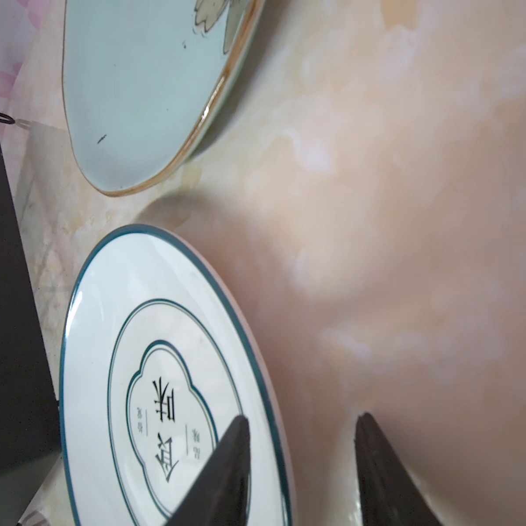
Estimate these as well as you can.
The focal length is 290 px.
how should the end effector move to reach the cream floral plate at pixel (x=151, y=55), relative to itself
Report lengths in mm.
Answer:
87 mm left; 113 mm up; 140 mm forward
